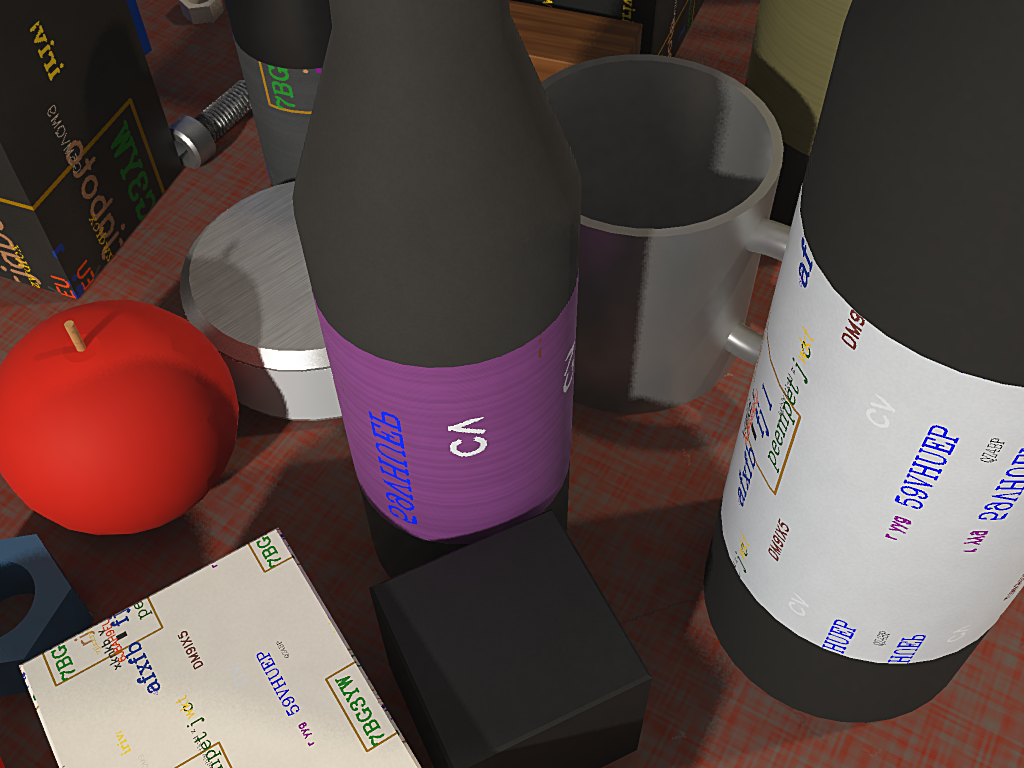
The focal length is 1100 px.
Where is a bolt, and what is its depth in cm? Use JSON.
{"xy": [209, 126], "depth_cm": 43.5}
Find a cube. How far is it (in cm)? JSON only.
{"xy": [513, 654], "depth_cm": 25.9}
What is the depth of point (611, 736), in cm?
27.5
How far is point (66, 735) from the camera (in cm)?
23.7
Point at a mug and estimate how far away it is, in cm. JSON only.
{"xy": [661, 176], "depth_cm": 38.0}
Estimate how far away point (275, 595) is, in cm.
25.6
